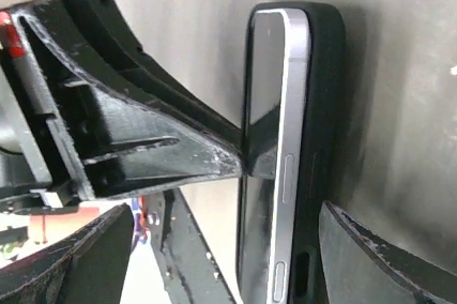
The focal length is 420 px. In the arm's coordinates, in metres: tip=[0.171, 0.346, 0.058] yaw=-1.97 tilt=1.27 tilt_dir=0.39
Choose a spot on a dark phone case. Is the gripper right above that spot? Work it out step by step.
Dark phone case: pixel (328, 30)
Where the gripper would land: (265, 208)
Gap right in the picture ≈ 0.022 m
Gap up in the picture ≈ 0.061 m
Picture right, in the arm's axes = (cos(yaw), sin(yaw)) = (cos(-1.97), sin(-1.97)) = (-0.389, -0.921)
Picture up, in the arm's axes = (-sin(yaw), cos(yaw)) = (0.921, -0.389)
Move = gap right × picture right + gap up × picture up = 0.022 × (-0.389, -0.921) + 0.061 × (0.921, -0.389) = (0.048, -0.044) m
Target = tip + move = (0.171, 0.346) + (0.048, -0.044) = (0.219, 0.302) m
Length of the move = √(0.048² + (-0.044)²) = 0.065 m
Lined up (within 0.02 m)? 0.065 ≥ 0.02, so no
